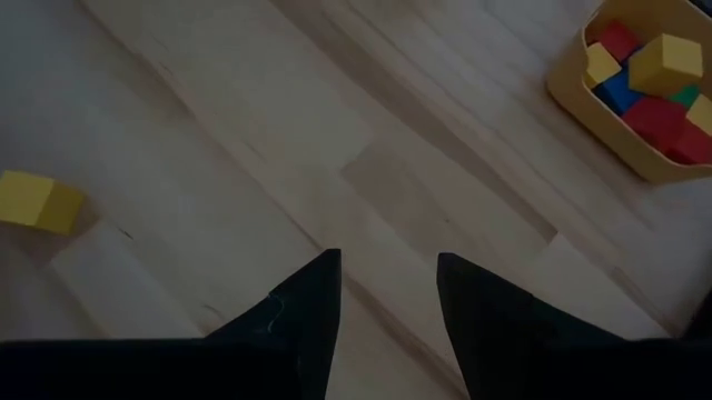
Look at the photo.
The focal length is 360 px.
left or right: the blue block near (614, 93) position relative to gripper in the image?
right
Is 32 centimeters forward too far, in the sense that the gripper's fingertips would go past the yellow block near (665, 67)? True or false?
true
To keep away from the yellow block near (665, 67), should the gripper head left or head right?
left
